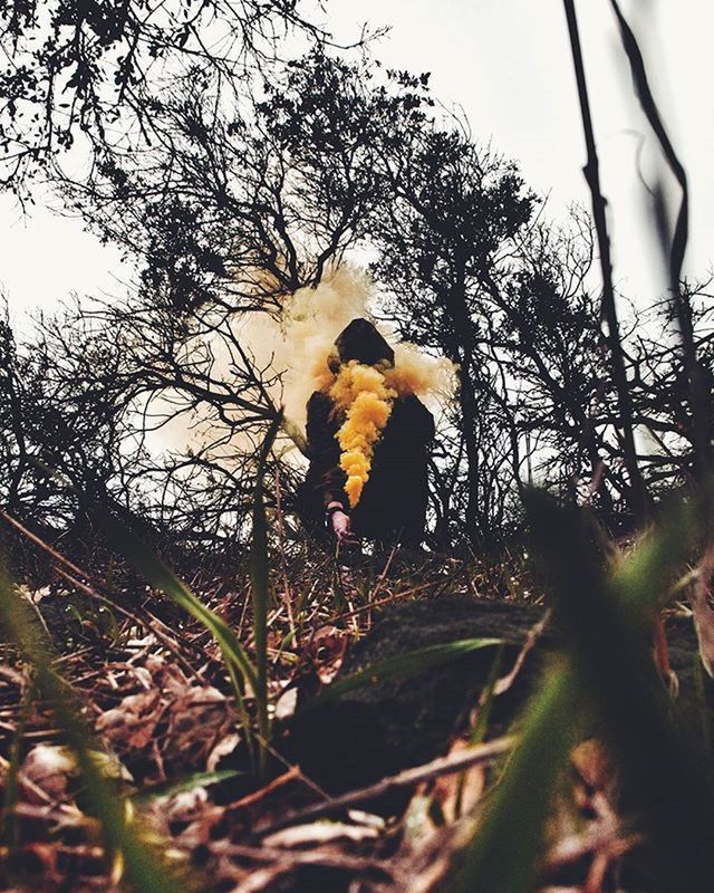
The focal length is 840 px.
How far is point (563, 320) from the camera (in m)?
3.167
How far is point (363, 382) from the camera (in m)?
3.701
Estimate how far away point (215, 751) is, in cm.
112.6
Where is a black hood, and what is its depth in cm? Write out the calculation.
Location: (363, 344)
Edges: (338, 335), (393, 356)
Span in pixels = √((393 - 338)² + (356 - 335)²) = 59 px
Actual span ≈ 26.8 cm
Depth = focal length × actual span / span in pixels = 840 × 26.8 / 59 = 381.6 cm
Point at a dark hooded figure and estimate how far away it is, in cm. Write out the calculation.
Location: (388, 462)
Edges: (362, 319), (370, 538)
Span in pixels = √((370 - 362)² + (538 - 319)²) = 219 px
Actual span ≈ 92.3 cm
Depth = focal length × actual span / span in pixels = 840 × 92.3 / 219 = 354.0 cm
